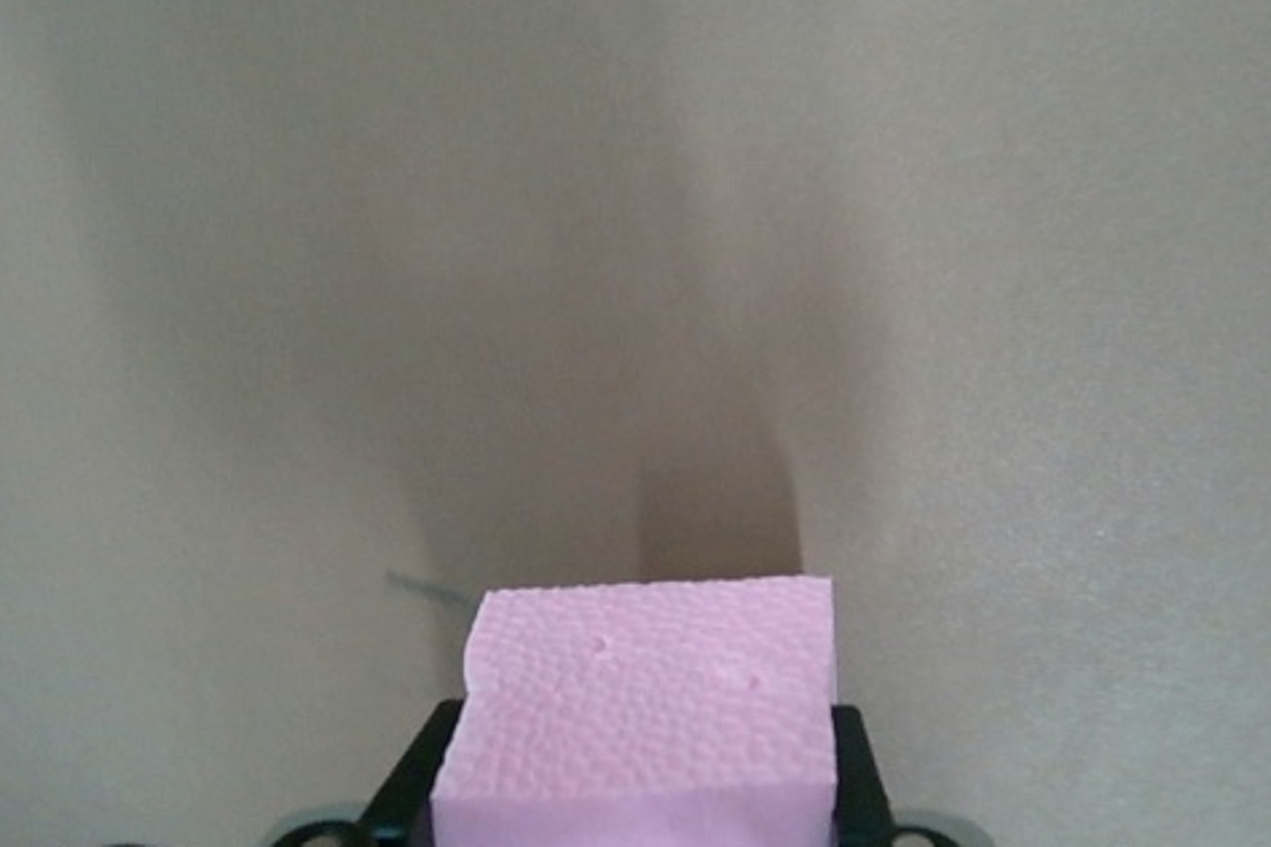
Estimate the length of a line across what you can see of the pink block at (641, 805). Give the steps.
True span ≈ 4.9 cm
Edges: (435, 805), (832, 805)
Span in the image = 832 − 435 = 397 px
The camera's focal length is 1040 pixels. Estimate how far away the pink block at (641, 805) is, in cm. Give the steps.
Distance from the camera = focal length × true span / span in the image = 1040 × 4.9 / 397 = 12.8 cm
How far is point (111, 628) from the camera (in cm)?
21.2
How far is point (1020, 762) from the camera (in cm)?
20.0
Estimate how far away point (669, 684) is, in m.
0.145
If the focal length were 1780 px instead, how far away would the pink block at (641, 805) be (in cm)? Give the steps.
Distance from the camera = focal length × true span / span in the image = 1780 × 4.9 / 397 = 22.0 cm
